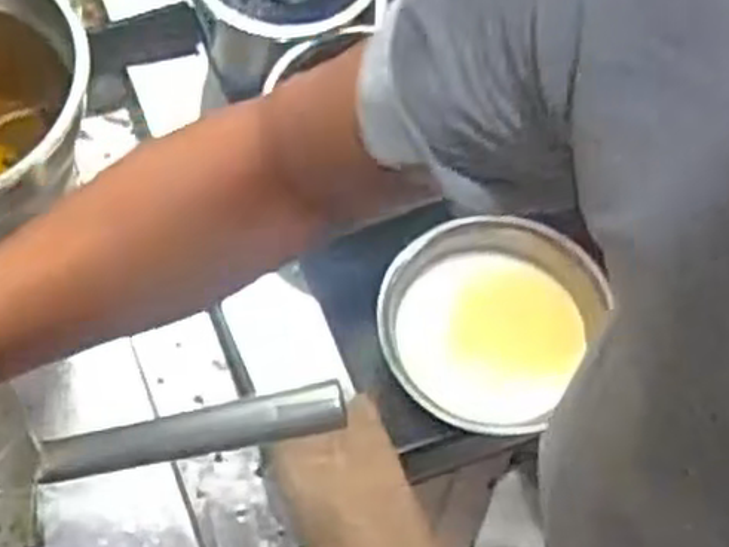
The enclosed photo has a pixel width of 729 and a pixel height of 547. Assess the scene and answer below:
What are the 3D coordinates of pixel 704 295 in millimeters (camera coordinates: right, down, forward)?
(87, 7, 286)

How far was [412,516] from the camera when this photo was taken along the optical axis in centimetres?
74.3

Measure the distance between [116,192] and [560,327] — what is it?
0.415 metres

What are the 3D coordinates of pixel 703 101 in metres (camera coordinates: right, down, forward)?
(0.077, -0.039, 0.258)

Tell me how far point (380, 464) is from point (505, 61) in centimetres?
47.9

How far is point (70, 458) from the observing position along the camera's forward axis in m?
0.680

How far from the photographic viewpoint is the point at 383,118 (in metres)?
0.380

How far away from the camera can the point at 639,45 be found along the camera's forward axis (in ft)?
0.860

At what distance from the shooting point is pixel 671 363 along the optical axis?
1.027 feet

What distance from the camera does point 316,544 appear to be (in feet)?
2.396

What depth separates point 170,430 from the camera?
678 mm

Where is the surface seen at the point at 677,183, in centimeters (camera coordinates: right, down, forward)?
(7.7, -2.2, 27.5)

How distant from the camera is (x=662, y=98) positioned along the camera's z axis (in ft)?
0.871

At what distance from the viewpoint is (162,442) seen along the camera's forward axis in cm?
67.6

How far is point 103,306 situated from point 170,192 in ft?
0.204

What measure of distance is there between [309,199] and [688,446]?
0.214 metres
